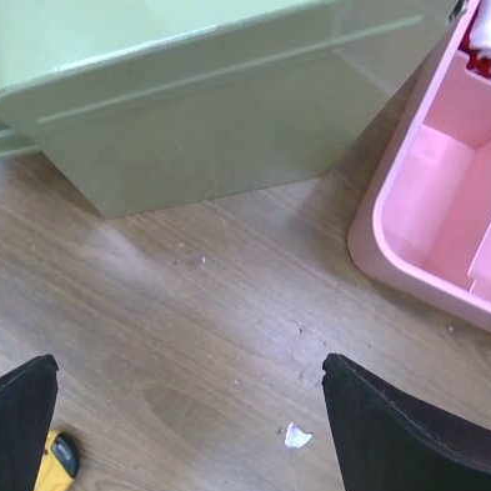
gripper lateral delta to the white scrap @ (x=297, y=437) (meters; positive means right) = 0.065
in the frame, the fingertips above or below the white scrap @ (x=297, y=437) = above
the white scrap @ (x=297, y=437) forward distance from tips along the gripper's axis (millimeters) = 58
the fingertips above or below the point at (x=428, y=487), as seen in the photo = above
